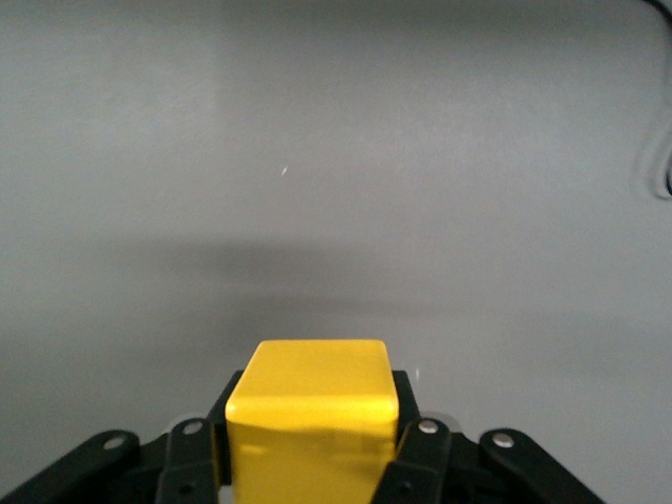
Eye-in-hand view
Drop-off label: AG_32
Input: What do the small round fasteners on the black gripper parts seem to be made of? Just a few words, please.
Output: Shiny metal
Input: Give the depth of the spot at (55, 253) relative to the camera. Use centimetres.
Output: 39.9 cm.
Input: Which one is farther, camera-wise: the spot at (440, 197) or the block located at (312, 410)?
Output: The spot at (440, 197).
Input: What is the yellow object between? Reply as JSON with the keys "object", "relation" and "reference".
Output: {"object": "yellow object", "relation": "between", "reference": "black gripper fingers"}
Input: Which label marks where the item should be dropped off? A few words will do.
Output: AG_32
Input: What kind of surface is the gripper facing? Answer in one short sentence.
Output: It is facing a plain, smooth grey surface.
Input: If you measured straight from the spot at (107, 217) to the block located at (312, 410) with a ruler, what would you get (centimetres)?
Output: 35.7 cm.
